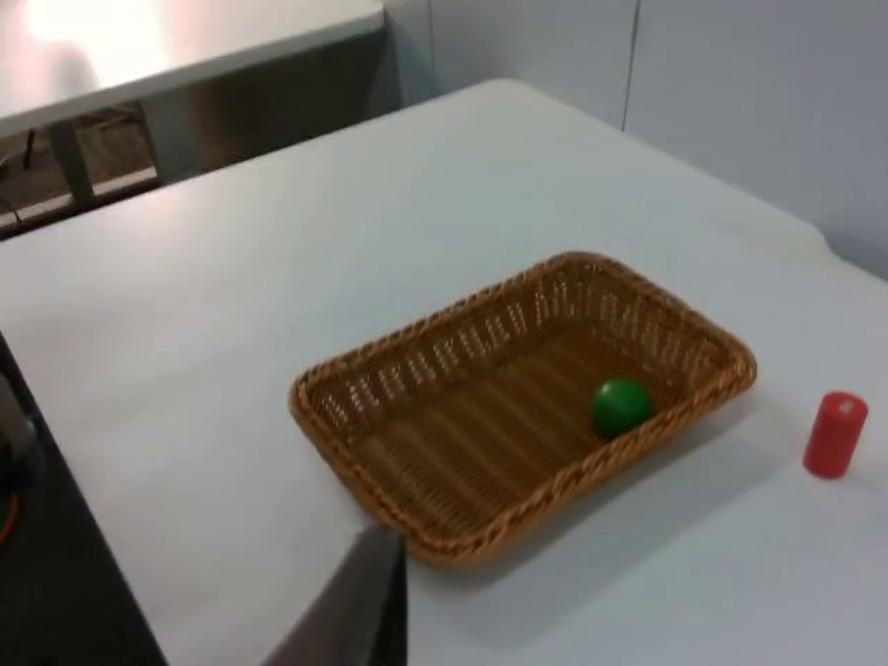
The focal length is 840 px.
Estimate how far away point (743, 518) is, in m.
0.569
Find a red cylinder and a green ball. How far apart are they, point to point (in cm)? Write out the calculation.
Red cylinder: pixel (842, 412), depth ≈ 56.0 cm
Green ball: pixel (620, 405), depth ≈ 58.6 cm
Difference across the image ≈ 13.9 cm
Depth difference = 58.6 − 56.0 = 2.6 cm
Distance = √(difference across the image² + depth difference²) = √(13.9² + 2.6²) = 14.1 cm
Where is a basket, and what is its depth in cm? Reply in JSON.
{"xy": [451, 422], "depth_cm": 62.8}
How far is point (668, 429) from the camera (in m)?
0.553
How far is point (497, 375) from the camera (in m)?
0.667
